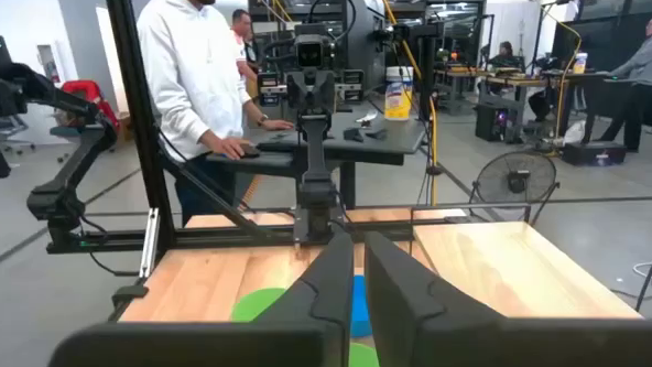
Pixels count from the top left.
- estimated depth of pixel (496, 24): 517.7 cm.
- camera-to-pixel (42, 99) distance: 76.5 cm.
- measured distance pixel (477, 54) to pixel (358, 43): 510.8 cm.
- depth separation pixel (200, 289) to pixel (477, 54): 478.9 cm.
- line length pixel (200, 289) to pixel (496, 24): 581.8 cm.
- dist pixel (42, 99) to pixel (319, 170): 62.0 cm.
